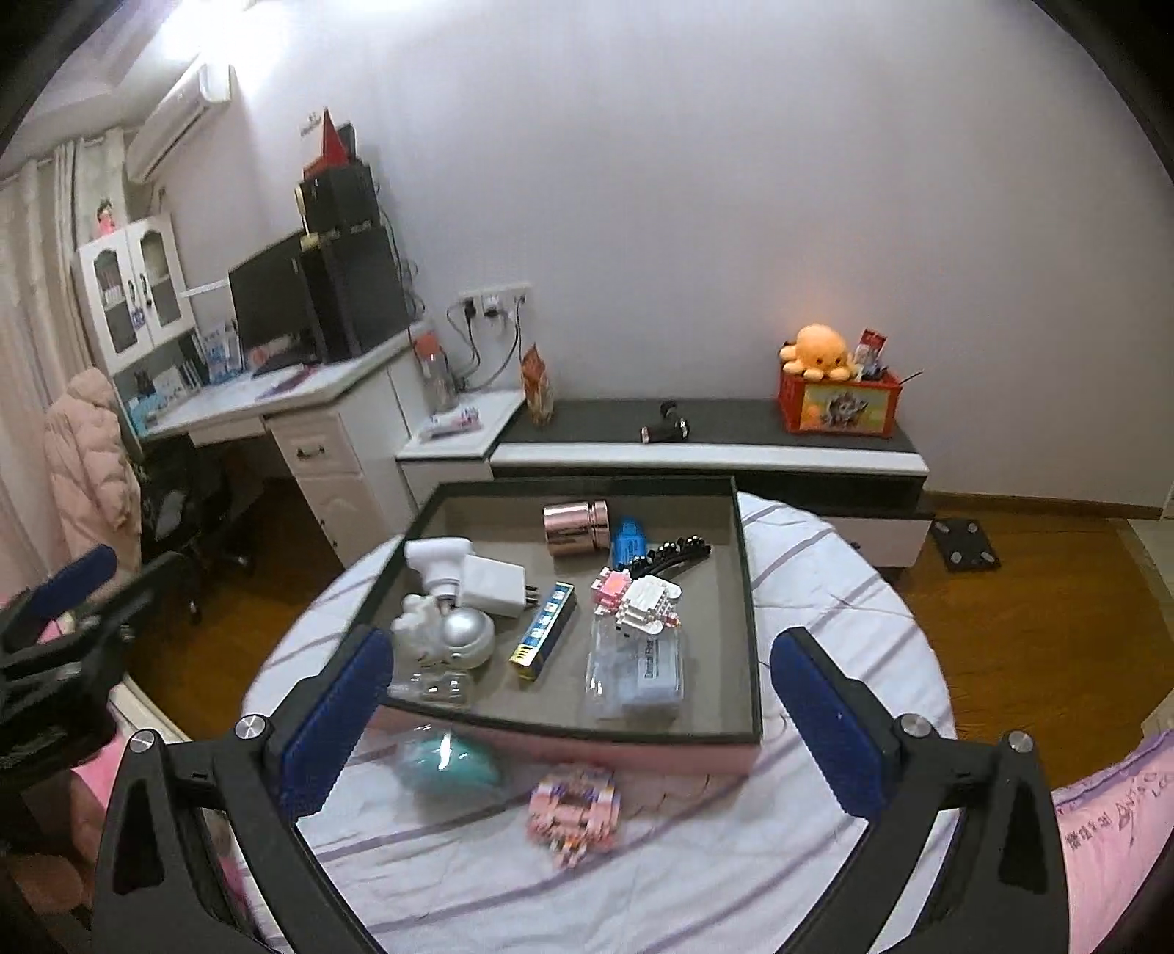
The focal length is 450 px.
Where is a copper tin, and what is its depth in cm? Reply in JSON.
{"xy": [574, 522], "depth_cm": 37.7}
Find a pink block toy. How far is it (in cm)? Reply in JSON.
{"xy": [574, 812], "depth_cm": 20.7}
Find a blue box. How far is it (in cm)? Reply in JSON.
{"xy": [544, 635], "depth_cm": 31.0}
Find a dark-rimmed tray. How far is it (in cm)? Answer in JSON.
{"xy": [749, 588], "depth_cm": 27.4}
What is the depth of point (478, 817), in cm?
22.5
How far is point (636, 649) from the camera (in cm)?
27.5
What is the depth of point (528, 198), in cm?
107.2
